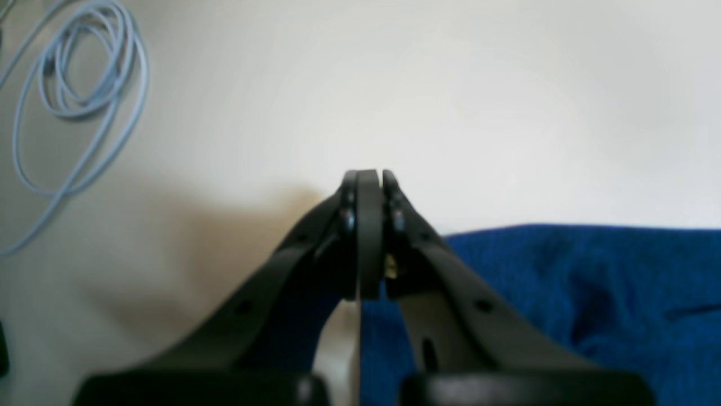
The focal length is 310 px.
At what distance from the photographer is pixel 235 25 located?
0.22m

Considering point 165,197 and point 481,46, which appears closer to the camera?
point 481,46

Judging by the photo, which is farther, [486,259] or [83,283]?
[83,283]

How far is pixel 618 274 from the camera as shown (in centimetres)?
13.3

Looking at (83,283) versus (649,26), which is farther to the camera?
(83,283)

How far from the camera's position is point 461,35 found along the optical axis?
0.17 m

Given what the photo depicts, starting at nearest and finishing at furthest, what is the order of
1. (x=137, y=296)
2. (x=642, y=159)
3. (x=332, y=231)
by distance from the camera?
(x=332, y=231), (x=642, y=159), (x=137, y=296)

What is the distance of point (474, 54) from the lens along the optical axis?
0.558ft

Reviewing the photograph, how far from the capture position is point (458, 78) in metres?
0.17

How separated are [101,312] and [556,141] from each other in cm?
31.9

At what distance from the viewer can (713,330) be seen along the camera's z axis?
0.12 m

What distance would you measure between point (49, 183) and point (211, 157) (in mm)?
175

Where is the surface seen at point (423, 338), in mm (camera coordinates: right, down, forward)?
(15, 35, 82)

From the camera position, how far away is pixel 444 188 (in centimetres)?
16.5

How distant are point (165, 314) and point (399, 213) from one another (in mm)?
195

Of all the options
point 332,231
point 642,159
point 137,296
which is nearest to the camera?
point 332,231

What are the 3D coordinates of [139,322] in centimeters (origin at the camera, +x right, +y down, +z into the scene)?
(-15.8, 8.1, 21.1)

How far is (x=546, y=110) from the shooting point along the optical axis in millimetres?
156

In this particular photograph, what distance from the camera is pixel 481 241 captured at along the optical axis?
0.15 meters

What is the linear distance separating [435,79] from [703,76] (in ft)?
0.41

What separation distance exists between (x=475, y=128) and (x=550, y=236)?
66 millimetres

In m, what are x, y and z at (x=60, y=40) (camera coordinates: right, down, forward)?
(-0.285, -0.154, 0.278)

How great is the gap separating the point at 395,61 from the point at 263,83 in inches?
3.56
